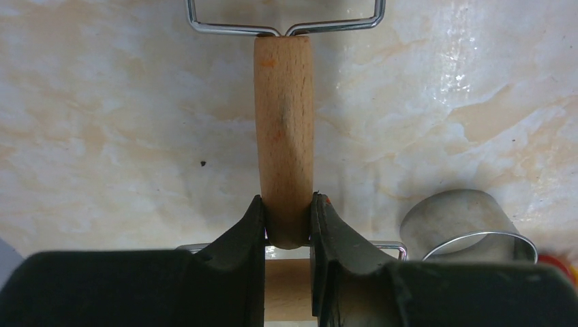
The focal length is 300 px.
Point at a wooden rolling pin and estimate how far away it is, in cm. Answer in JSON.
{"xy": [283, 57], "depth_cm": 10.5}
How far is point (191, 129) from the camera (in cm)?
15.6
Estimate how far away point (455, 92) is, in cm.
14.3
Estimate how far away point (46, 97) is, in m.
0.14
